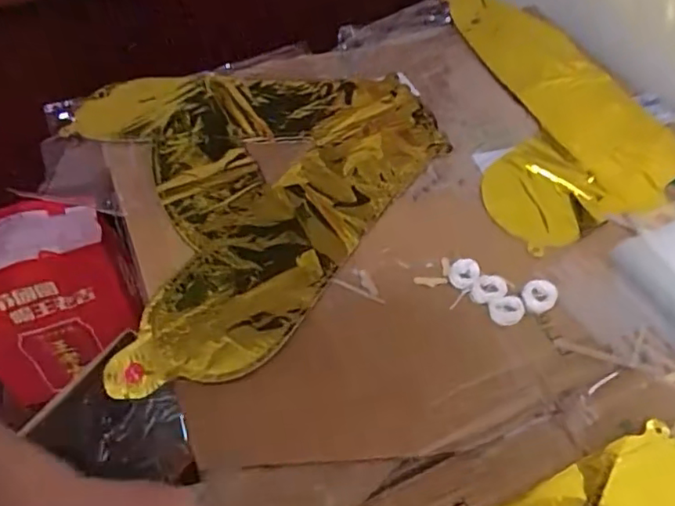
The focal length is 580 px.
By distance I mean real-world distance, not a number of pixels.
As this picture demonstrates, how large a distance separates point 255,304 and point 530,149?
316 millimetres

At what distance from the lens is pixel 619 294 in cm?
47.8

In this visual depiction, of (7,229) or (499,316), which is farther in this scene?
(7,229)

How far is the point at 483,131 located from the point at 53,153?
458 mm

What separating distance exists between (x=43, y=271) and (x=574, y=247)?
859mm

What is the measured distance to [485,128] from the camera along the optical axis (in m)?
0.62

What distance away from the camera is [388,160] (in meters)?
0.57

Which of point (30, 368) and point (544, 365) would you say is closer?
point (544, 365)

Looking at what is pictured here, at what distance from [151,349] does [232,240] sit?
0.12m

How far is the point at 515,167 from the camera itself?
569mm

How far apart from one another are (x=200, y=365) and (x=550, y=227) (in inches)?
13.06

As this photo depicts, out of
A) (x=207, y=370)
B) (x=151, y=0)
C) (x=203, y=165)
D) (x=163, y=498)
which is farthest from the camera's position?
(x=151, y=0)

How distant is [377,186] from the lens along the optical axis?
549 mm

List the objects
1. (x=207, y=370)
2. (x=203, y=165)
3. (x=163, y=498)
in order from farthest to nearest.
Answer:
(x=203, y=165) > (x=207, y=370) > (x=163, y=498)

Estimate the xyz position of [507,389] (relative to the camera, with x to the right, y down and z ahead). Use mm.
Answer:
(126, 101, 430)

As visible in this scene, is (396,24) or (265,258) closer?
(265,258)

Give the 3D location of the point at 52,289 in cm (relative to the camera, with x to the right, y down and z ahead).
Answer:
(-50.0, 6.4, 102.1)

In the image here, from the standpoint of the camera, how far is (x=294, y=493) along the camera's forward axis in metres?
0.39

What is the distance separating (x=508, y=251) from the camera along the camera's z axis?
513 mm

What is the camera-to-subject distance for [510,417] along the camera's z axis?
41.7cm

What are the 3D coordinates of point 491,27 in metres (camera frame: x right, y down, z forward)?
(0.195, -0.286, 0.738)

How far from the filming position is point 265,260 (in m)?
0.50

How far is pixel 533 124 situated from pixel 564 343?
0.25 metres
